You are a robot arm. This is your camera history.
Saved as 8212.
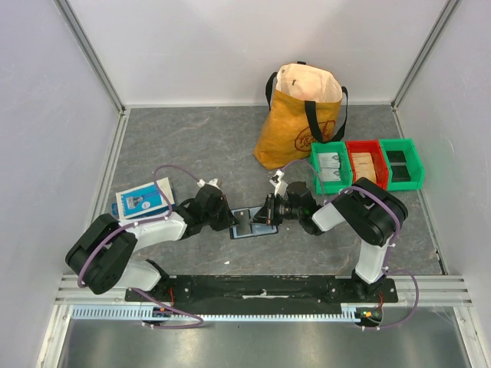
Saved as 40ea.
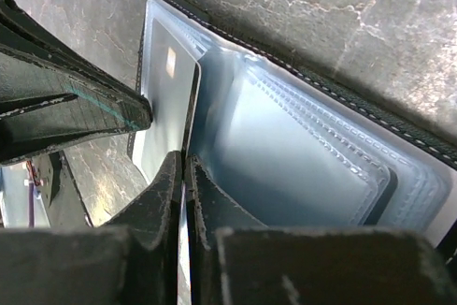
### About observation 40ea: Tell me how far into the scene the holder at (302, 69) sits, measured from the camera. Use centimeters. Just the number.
10.9

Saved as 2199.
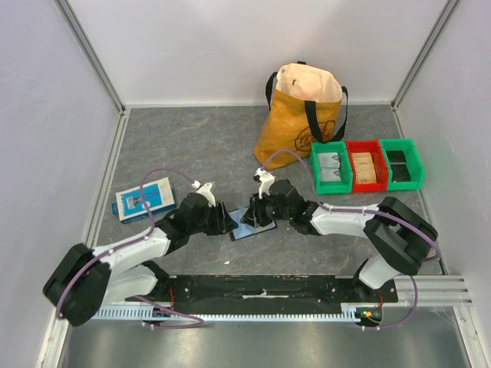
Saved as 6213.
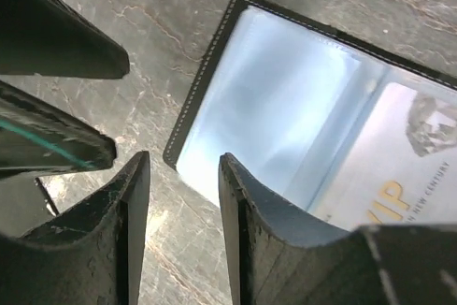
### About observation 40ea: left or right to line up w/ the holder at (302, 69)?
right

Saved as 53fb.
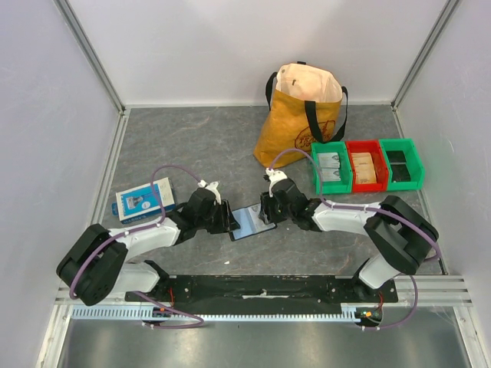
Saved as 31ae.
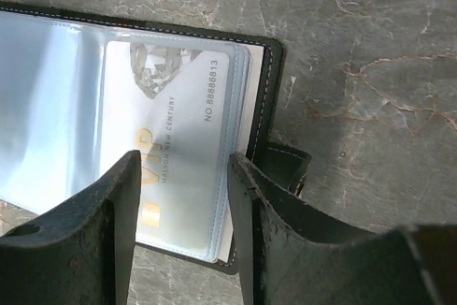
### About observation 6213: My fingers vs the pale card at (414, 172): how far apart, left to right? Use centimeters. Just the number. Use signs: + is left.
-9.2

